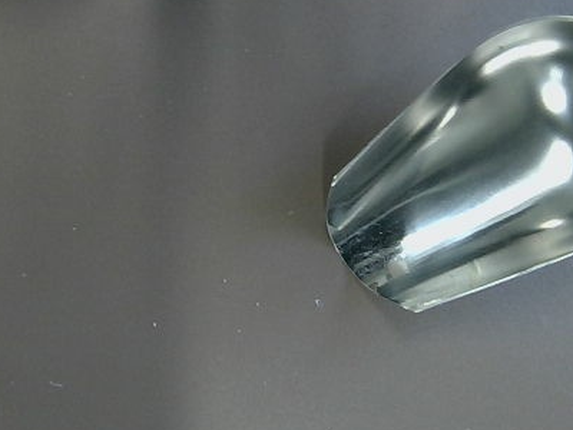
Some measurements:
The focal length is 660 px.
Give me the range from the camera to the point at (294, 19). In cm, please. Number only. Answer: 30.7
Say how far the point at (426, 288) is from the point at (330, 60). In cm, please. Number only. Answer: 11.3
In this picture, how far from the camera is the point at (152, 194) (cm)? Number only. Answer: 30.3
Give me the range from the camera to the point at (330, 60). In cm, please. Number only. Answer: 30.8
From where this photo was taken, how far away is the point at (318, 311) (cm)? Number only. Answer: 30.8
